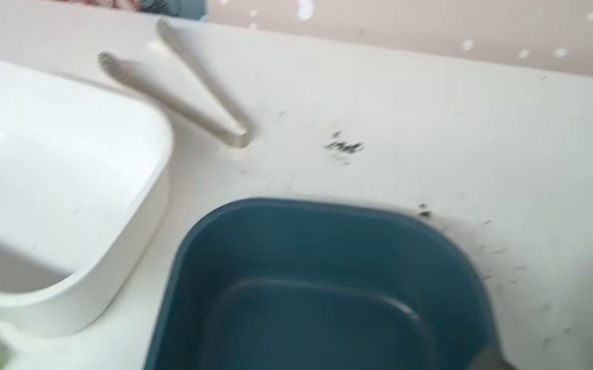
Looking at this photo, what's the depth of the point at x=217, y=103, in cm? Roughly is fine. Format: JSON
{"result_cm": 46}
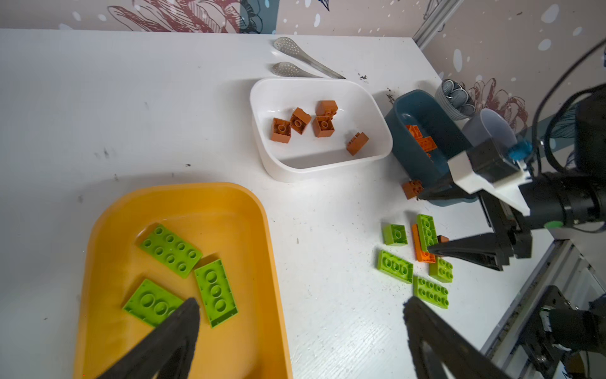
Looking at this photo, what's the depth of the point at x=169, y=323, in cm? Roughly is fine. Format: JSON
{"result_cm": 8}
